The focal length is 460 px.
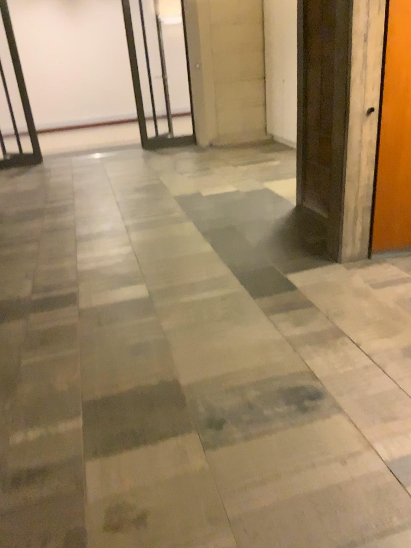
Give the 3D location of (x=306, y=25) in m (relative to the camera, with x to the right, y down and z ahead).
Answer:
(0.80, -1.90, 3.59)

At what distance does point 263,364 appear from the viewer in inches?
87.7

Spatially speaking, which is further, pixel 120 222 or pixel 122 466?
pixel 120 222

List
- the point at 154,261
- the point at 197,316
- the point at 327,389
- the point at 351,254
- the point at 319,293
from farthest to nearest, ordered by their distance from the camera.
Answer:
the point at 154,261, the point at 351,254, the point at 319,293, the point at 197,316, the point at 327,389

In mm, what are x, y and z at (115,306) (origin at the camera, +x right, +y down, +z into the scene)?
(-559, 239, 2879)

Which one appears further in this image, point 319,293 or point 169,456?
point 319,293

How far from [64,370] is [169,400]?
0.60m

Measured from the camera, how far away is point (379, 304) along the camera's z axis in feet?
8.67

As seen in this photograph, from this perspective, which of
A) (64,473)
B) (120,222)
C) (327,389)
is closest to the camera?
(64,473)

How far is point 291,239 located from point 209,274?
2.73 ft

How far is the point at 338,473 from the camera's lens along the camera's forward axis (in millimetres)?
1629

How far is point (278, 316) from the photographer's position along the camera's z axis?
2611 millimetres

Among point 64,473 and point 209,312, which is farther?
point 209,312

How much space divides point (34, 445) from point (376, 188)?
2443mm

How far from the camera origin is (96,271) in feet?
11.1

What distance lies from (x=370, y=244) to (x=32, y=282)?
2.39 metres

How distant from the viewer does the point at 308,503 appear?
5.01 feet

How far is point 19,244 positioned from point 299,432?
3.10 m

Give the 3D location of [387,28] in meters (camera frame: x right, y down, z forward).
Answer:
(1.06, -1.39, 2.65)

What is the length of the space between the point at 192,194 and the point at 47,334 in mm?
2606

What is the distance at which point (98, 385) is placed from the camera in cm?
216

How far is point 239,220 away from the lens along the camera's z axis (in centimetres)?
407

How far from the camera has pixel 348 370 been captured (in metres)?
2.13
